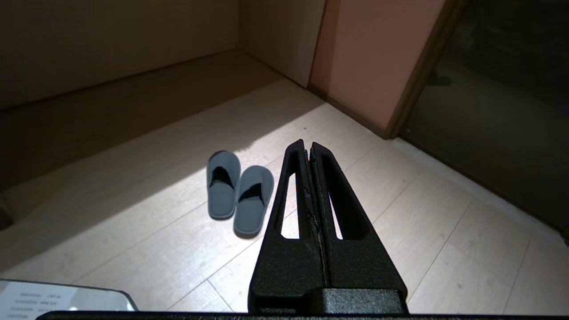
Measure the point at (344, 144) to the point at (179, 305), straight line. (in cm) Digits only. Answer: 81.2
Say the depth of the point at (179, 305). (in cm) Digits only. Answer: 66.8
In this photo, does the point at (96, 294) lie less than 97 centimetres from the point the shot was taken from? Answer yes or no. Answer: Yes.
